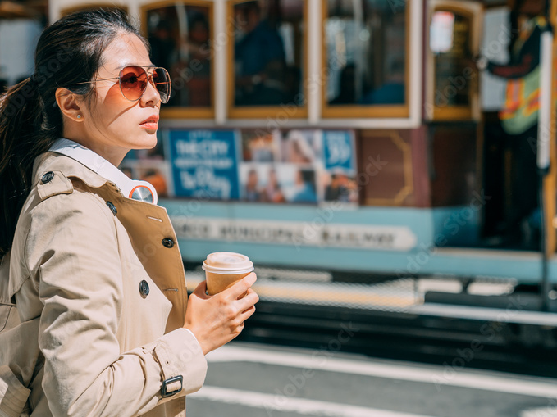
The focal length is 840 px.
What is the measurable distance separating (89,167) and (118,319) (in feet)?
1.05

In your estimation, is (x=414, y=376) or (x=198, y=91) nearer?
(x=414, y=376)

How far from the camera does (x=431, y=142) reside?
6975 mm

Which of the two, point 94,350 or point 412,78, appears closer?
point 94,350

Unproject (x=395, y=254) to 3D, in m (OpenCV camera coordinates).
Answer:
(0.97, 0.38, 6.97)

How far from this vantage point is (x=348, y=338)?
6.99 meters

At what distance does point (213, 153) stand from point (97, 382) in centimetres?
622

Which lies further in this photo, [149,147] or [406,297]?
[406,297]

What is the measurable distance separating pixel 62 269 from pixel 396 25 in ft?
19.3

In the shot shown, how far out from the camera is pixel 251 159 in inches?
294

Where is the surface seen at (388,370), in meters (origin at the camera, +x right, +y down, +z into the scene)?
(0.81, 1.19, 6.14)

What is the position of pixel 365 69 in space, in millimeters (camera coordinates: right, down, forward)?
(735, -1181, 7141)

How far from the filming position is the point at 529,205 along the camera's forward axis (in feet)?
25.3

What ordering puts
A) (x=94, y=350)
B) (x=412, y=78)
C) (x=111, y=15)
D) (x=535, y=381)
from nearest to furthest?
(x=94, y=350) → (x=111, y=15) → (x=535, y=381) → (x=412, y=78)

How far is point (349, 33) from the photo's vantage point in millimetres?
7142

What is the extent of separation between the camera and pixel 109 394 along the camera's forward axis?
1.50m

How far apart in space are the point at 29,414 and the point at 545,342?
18.9 ft

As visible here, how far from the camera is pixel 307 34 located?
23.8ft

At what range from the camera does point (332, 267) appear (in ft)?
23.6

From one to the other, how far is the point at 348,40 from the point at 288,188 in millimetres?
1357

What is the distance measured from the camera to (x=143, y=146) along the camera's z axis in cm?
182

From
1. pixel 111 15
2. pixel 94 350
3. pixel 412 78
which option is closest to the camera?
pixel 94 350

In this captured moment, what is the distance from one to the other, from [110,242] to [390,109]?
5652mm
